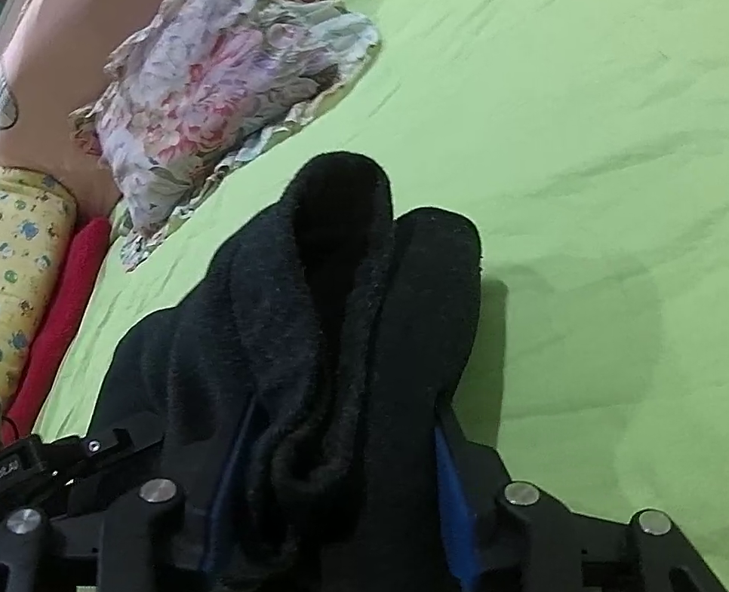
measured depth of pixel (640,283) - 119 millimetres
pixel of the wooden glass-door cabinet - Wooden glass-door cabinet not found
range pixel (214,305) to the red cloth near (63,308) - 687 millimetres
